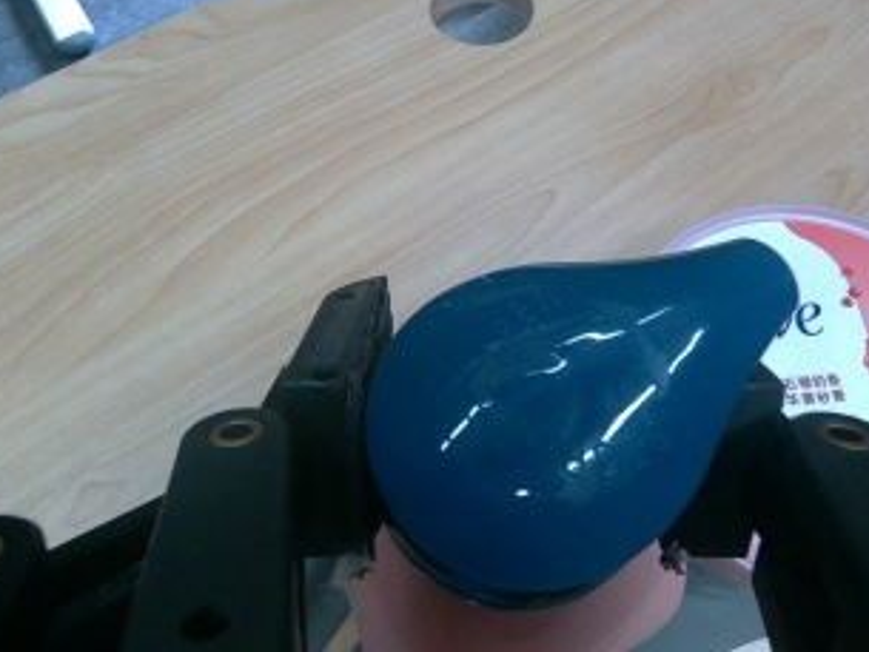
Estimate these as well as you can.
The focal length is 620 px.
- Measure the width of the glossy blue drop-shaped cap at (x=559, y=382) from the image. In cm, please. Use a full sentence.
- The glossy blue drop-shaped cap at (x=559, y=382) is approximately 4.6 cm in width.
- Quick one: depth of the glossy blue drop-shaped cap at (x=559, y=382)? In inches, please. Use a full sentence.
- The depth of the glossy blue drop-shaped cap at (x=559, y=382) is 2.9 in.
